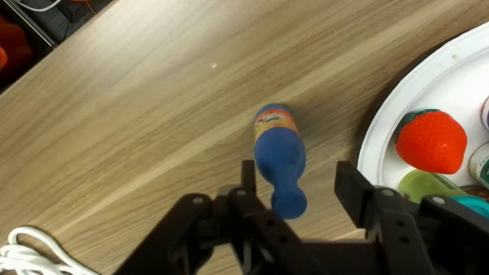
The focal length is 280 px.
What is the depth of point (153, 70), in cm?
22.0
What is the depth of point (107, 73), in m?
0.223
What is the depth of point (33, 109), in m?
0.239
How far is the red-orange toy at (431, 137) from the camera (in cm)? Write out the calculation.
True size ≈ 4.4 cm
Edges: (423, 170), (438, 110)
Apparent size = √((438 - 423)² + (170 - 110)²) = 62 px
Depth = focal length · true size / apparent size = 280 · 4.4 / 62 = 19.9 cm
